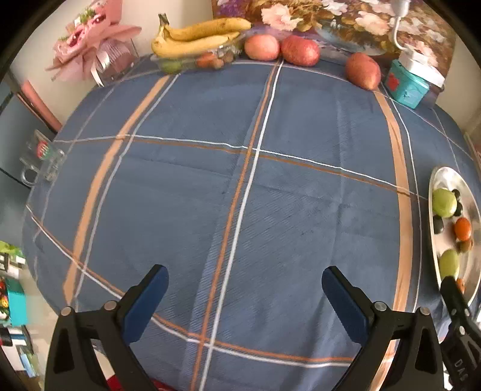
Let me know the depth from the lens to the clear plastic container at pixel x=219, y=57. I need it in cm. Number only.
25.5
